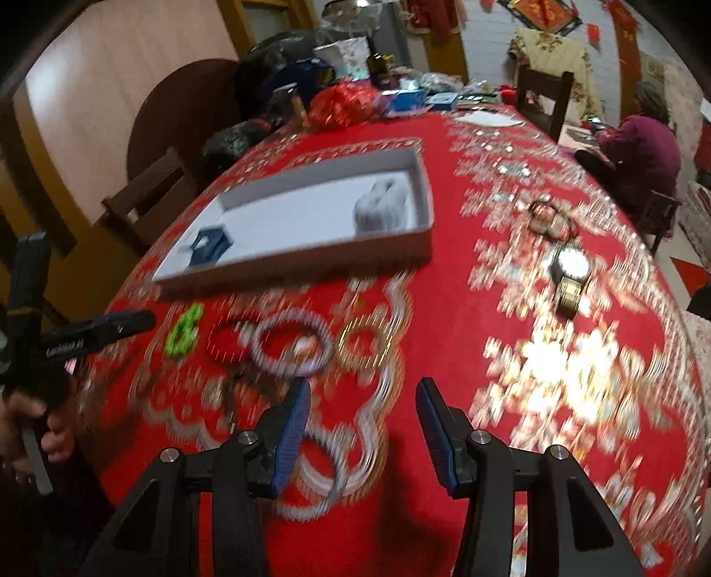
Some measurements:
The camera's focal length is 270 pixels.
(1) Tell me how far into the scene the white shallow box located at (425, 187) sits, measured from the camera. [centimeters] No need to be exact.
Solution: 25 centimeters
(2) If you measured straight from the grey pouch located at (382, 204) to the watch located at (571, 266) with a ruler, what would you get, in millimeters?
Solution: 165 millimeters
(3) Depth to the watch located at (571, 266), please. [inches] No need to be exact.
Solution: 7 inches
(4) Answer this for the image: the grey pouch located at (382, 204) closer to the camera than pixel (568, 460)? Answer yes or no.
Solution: no
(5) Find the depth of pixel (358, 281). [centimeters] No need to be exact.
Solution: 23 centimeters
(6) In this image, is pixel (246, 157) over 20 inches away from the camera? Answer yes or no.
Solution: yes
